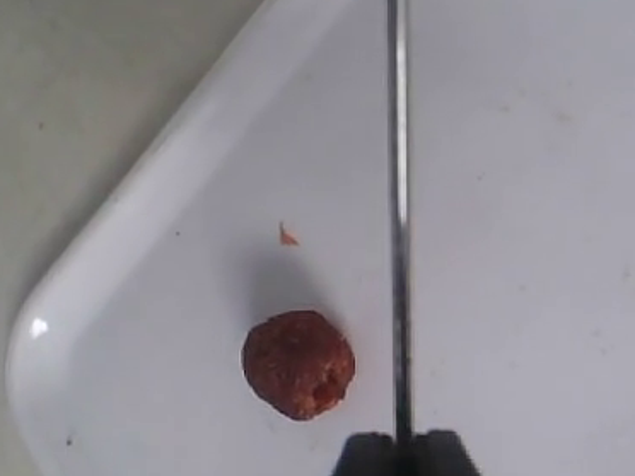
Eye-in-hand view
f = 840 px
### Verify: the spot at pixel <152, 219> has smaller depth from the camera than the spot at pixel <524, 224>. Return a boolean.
false

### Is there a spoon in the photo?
No, there is no spoon in the photo.

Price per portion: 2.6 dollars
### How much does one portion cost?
One portion costs 2.6 dollars.

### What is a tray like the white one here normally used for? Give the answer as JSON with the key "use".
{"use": "holding or carrying food and other items"}

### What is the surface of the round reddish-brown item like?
Its surface looks rough and uneven.

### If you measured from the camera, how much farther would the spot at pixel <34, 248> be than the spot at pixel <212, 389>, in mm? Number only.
54

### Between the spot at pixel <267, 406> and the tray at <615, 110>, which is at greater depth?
spot at pixel <267, 406>

